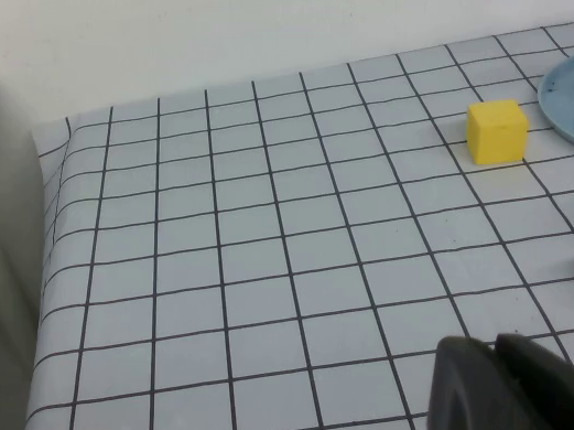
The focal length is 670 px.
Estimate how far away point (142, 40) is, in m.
0.669
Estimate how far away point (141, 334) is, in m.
0.459
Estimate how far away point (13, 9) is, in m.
0.637
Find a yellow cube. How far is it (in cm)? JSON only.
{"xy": [497, 125], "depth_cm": 51.9}
